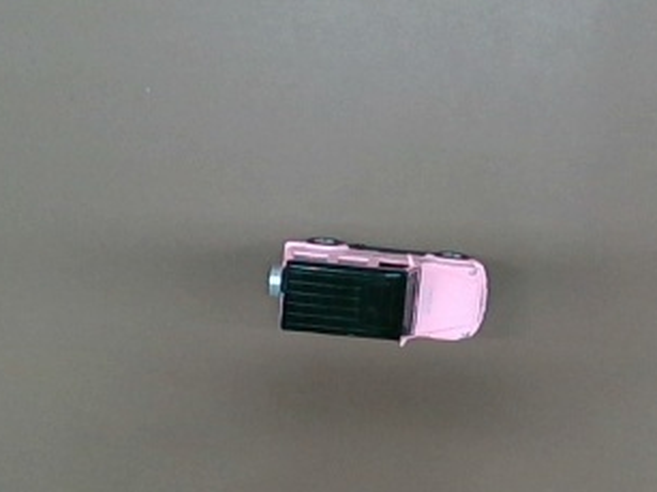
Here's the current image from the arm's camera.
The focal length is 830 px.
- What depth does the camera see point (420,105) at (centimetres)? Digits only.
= 51.0
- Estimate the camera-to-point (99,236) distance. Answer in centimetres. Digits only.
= 54.5
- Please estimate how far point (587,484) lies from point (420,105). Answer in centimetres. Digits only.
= 27.5
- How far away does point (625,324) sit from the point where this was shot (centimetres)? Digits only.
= 52.1
